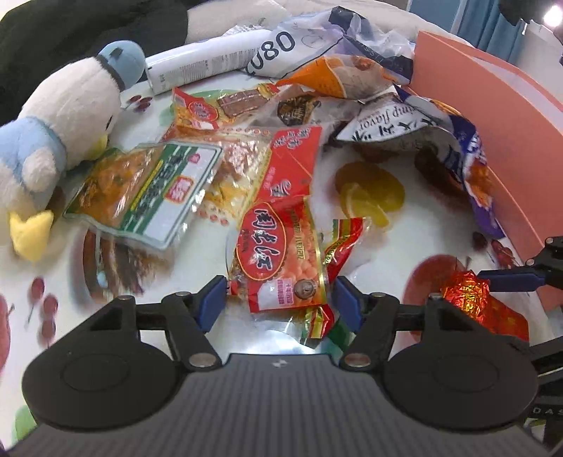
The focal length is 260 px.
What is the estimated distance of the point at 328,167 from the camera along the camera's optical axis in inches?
9.20

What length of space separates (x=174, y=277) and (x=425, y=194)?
22.4 centimetres

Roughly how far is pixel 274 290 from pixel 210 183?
0.109 m

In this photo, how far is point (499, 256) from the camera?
180 millimetres

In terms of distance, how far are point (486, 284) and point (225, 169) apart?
0.224 meters

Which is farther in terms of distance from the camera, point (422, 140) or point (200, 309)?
point (422, 140)

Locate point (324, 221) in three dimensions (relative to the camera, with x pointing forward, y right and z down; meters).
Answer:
(0.198, 0.033, 0.000)

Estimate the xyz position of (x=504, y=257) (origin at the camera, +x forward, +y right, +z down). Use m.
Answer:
(0.180, 0.209, 0.034)

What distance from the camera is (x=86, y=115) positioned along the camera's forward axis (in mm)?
178

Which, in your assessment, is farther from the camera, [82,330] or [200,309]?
[200,309]

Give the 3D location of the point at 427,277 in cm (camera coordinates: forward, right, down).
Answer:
(17.1, 10.8, 4.1)

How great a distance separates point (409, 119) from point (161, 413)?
24.7 centimetres

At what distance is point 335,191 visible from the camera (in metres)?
0.217

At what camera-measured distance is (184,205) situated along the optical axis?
177 millimetres

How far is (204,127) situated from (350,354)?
0.790 feet

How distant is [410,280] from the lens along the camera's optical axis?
0.169 m

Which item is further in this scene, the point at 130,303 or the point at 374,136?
the point at 374,136

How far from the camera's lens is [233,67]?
332mm

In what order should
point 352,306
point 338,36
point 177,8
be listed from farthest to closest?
point 177,8 > point 338,36 > point 352,306

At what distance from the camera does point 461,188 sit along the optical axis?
0.229 meters

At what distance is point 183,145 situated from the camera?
21.2cm

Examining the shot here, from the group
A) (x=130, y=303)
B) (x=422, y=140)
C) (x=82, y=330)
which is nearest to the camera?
(x=82, y=330)

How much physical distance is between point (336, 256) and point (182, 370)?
0.113 metres
